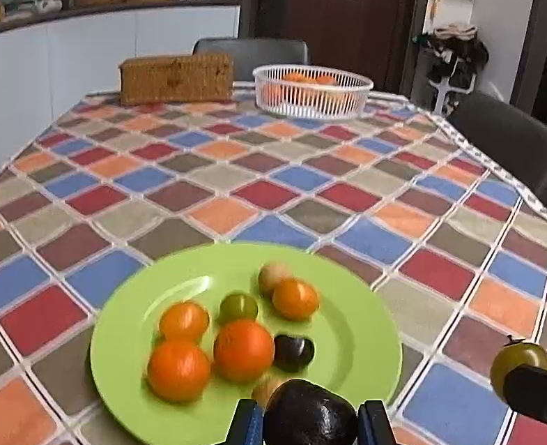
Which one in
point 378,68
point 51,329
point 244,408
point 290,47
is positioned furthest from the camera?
point 378,68

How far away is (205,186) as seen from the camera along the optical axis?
0.543 metres

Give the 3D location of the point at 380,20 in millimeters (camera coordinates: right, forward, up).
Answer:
(583, 2261, 1204)

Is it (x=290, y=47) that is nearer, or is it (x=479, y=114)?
(x=479, y=114)

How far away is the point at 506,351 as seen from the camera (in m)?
0.148

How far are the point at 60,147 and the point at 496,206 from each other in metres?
0.718

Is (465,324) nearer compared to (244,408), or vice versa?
(244,408)

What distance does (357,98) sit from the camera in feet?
2.875

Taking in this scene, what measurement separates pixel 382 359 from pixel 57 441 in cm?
22.6

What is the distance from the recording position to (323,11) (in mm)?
2221

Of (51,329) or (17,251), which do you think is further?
(17,251)

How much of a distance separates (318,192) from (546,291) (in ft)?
0.987

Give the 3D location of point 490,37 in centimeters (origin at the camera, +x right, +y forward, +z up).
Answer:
(108.4, 189.1, 102.2)

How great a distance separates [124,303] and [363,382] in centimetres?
18.7

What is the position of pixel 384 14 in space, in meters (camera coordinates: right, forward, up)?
(0.604, 2.243, 1.237)

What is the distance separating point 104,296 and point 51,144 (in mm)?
496

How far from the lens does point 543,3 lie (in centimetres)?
146.3

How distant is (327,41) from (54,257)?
2.255 metres

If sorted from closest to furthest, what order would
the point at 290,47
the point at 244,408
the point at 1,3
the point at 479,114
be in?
the point at 244,408 < the point at 479,114 < the point at 290,47 < the point at 1,3

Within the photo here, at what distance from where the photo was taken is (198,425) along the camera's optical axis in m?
0.229

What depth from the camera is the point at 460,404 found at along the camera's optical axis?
10.29 inches

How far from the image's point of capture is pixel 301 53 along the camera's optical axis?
1299 millimetres

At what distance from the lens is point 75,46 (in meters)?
1.731
